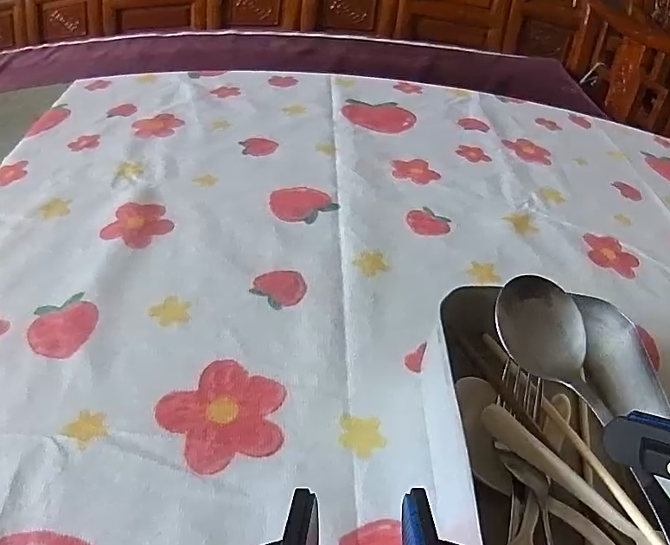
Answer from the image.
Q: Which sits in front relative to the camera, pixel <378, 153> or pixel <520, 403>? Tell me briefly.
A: Pixel <520, 403> is nearer.
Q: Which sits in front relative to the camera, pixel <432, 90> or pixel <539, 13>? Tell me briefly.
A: Pixel <432, 90> is nearer.
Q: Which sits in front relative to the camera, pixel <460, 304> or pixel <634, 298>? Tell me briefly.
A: Pixel <460, 304> is nearer.
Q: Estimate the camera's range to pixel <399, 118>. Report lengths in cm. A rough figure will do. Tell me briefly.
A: It's about 56 centimetres away.
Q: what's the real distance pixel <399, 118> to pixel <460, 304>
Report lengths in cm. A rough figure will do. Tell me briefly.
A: Estimated: 34 centimetres.
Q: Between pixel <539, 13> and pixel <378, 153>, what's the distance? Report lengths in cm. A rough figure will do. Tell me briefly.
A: About 97 centimetres.
